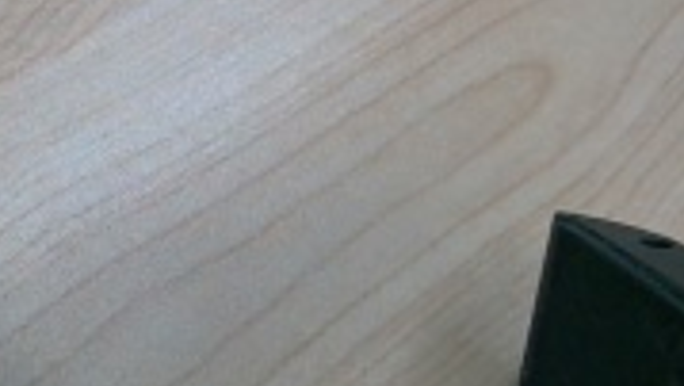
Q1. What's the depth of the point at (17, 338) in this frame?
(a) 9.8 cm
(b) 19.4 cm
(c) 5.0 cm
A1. (a)

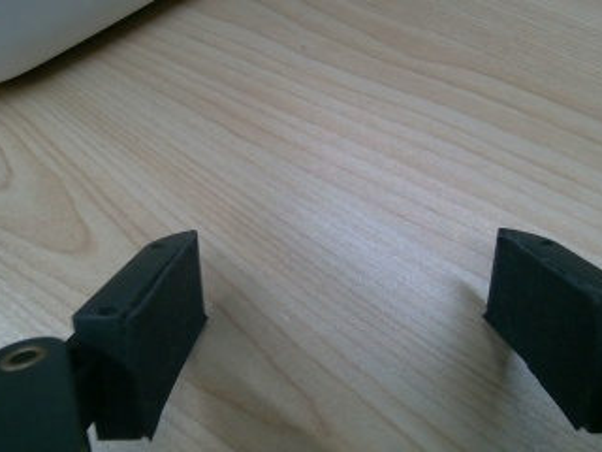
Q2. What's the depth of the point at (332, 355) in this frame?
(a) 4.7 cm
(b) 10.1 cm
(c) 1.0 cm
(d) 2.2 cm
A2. (b)

